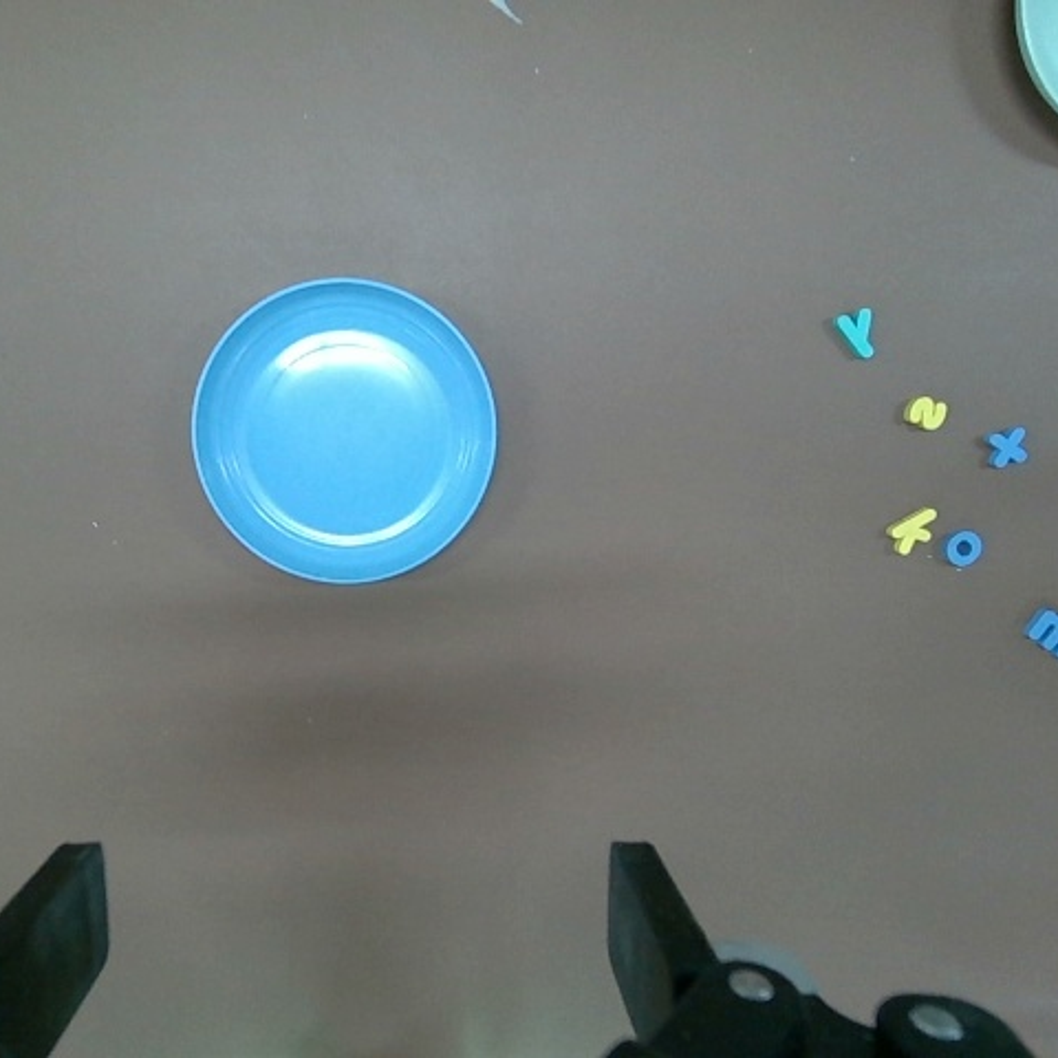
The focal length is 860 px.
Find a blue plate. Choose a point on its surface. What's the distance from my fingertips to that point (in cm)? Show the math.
Where the fingertips would meet: at (361, 861), depth ≈ 16.4 cm
Blue plate: at (347, 430), depth ≈ 57.1 cm
Forward = object depth - fingertip depth = 57.1 - 16.4 = 40.7 cm
Right of the fingertips ≈ -3.5 cm
Down from the fingertips ≈ -13.4 cm
Distance = sqrt(forward^2 + right^2 + down^2) = sqrt(40.7^2 + (-3.5)^2 + (-13.4)^2) = 43.0 cm
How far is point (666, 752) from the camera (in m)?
0.623
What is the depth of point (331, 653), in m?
0.605
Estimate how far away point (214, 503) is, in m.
0.565
